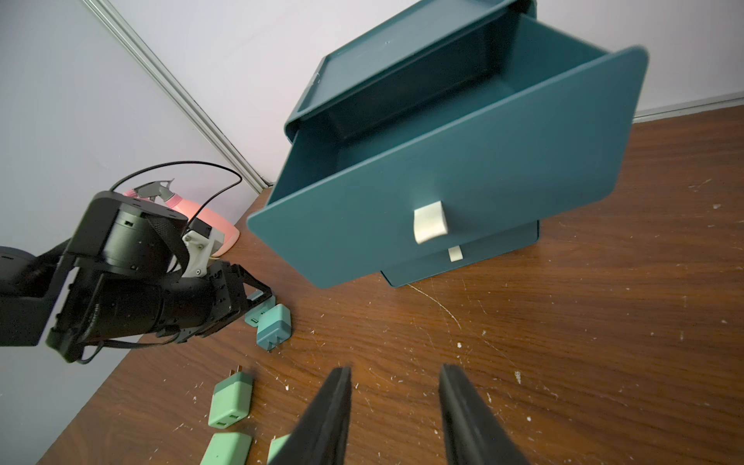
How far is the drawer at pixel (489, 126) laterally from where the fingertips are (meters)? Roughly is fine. Should be 0.05 m to the right.
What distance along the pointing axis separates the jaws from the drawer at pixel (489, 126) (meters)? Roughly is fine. 0.06 m forward.
